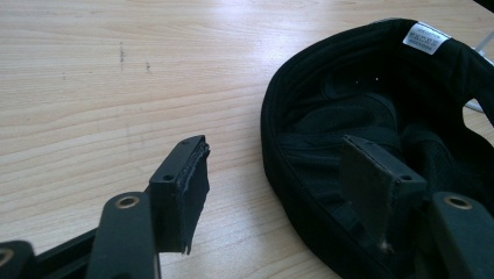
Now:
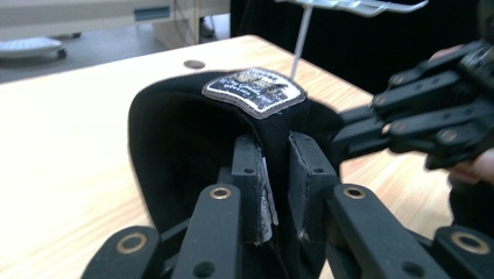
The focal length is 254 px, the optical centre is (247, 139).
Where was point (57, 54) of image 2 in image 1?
out of view
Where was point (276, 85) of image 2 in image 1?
moved
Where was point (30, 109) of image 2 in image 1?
out of view
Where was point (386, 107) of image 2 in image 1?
moved
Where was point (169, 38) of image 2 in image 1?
out of view
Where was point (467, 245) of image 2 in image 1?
on the gripper
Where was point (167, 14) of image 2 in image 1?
out of view
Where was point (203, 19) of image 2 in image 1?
out of view
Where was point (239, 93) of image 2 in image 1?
moved
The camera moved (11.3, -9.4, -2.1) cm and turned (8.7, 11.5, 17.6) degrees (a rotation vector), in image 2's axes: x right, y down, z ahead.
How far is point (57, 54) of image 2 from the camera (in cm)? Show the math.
Match in image 1: out of view, so can't triangulate
Depth ≈ 165.8 cm
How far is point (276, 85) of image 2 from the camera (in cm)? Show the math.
Match in image 1: it moved, so can't triangulate
Depth ≈ 10.6 cm
